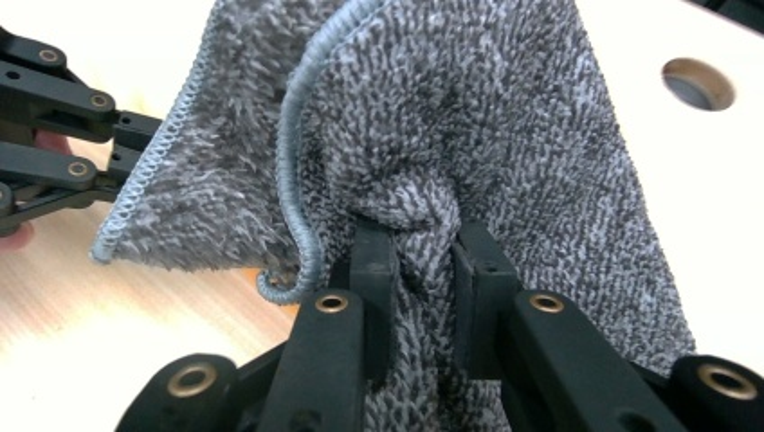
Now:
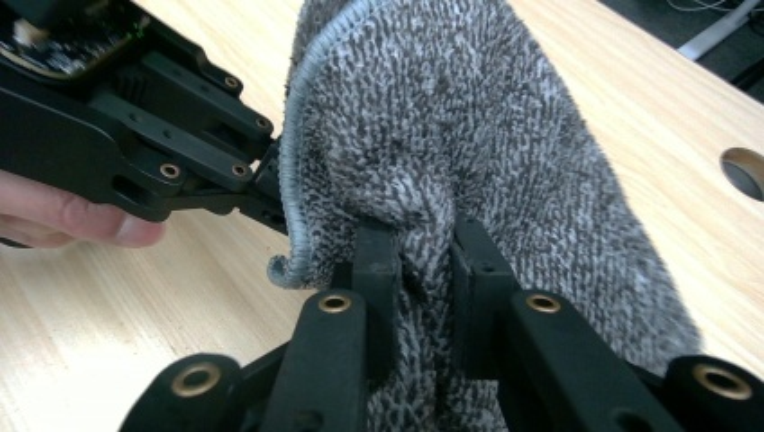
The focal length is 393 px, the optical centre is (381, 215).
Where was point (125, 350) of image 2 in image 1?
out of view
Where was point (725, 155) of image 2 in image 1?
[665, 69]
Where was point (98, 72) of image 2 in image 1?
out of view
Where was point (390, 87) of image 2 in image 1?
moved
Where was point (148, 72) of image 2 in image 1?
out of view
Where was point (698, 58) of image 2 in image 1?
out of view
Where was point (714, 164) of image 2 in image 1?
[653, 79]
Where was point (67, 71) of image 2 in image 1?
out of view
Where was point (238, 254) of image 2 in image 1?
hidden
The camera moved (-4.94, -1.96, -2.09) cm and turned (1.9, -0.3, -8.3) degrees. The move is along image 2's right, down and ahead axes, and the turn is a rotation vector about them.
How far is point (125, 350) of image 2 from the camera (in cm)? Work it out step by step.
Same point in image 1: out of view, so can't triangulate
Depth by eye ≈ 19.0 cm
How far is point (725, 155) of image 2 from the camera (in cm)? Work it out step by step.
Same point in image 1: (665, 69)
Lens distortion: small
With the camera's turn undone = (665, 69) rotated by (-1.9, 0.3, 8.3) degrees = (682, 125)
Parallax in x = 682 − 725 = -43 px
Pixels from centre = 682 − 381 = 301 px
Depth = (focal length × move right − pixels from centre × move ahead) / parallax = (393 × (-4.94) − 301 × (-2.09)) / (-43) = (-1941.42 − (-629.09)) / (-43) = -1312.33 / (-43) = 30.5 cm
